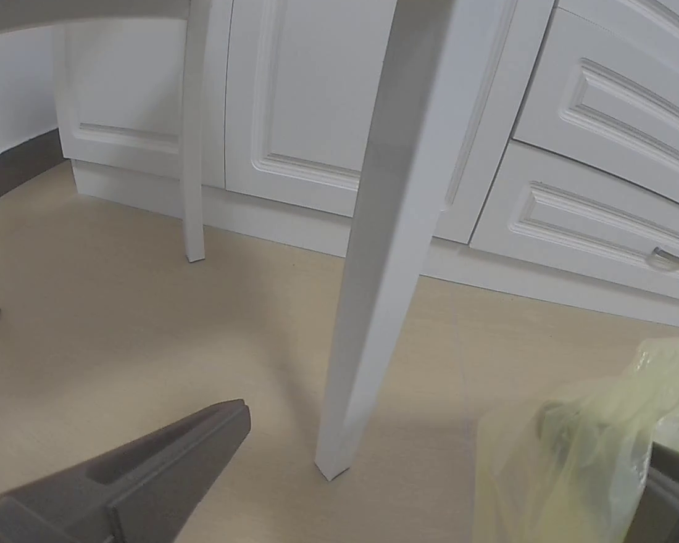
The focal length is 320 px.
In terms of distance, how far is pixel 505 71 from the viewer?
31.9 centimetres

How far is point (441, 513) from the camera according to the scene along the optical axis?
252 mm

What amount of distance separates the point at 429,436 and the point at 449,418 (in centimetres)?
3.5

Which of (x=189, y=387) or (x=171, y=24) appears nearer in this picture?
(x=189, y=387)

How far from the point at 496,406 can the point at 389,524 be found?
196 mm

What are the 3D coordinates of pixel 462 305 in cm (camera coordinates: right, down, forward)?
(19.9, 5.7, 49.5)

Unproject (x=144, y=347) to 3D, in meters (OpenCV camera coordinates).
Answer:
(-0.234, 0.092, 0.356)

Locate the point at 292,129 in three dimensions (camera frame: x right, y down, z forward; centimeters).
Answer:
(-7.0, -19.9, 42.7)

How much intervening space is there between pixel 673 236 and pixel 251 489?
2.370ft

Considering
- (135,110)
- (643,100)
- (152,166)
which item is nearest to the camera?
(643,100)

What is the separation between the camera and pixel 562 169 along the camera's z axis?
37.2 cm

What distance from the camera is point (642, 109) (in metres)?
0.284

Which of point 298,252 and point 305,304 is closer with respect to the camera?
point 305,304

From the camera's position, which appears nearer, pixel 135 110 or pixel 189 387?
pixel 189 387

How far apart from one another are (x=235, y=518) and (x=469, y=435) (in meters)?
0.252

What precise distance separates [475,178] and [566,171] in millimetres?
138

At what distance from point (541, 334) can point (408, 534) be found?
1.228 ft

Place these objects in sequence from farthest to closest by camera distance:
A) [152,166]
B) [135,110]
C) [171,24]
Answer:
[152,166] → [135,110] → [171,24]

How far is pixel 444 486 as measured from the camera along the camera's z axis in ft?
0.898

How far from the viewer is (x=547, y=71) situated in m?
0.302

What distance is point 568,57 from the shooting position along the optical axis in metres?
0.283

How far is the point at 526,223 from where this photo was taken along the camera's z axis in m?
0.438

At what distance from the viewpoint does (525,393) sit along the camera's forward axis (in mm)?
364
